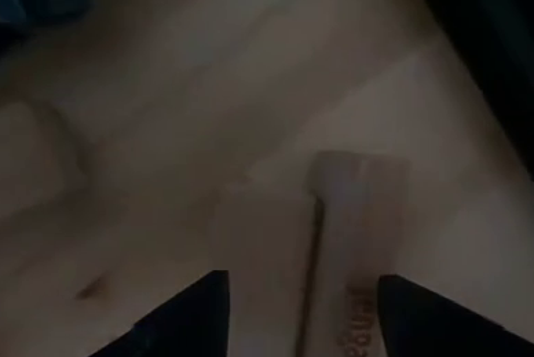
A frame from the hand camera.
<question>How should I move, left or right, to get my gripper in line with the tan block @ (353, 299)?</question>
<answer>With the gripper as reference, the tan block @ (353, 299) sits to the right.</answer>
